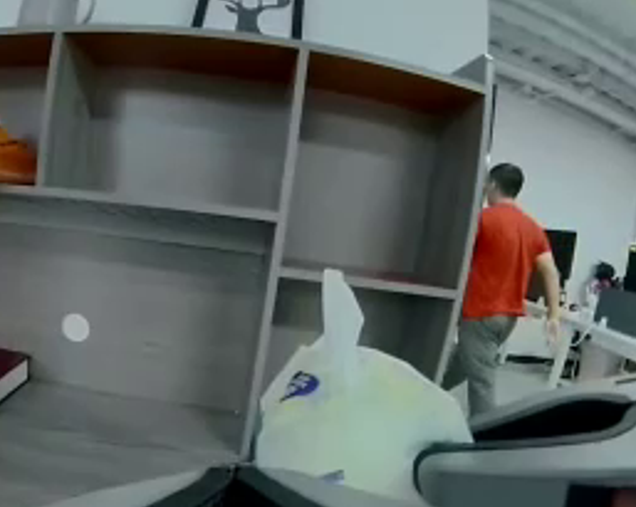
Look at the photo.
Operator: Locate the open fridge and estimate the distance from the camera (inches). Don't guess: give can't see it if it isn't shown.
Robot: can't see it
